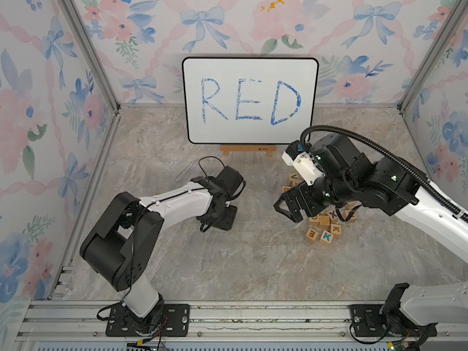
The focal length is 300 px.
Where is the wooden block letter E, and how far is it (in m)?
(312, 234), 0.875 m
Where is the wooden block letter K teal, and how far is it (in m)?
(325, 238), 0.867 m
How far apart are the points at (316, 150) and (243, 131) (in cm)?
51.2
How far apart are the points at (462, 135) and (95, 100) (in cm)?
127.2
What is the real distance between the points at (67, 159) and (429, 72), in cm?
127.3
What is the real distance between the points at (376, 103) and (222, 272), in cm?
91.3
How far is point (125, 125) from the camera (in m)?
1.178
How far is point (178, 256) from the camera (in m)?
0.864
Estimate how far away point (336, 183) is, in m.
0.552
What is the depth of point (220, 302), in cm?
79.1
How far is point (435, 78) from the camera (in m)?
1.080
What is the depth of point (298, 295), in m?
0.800
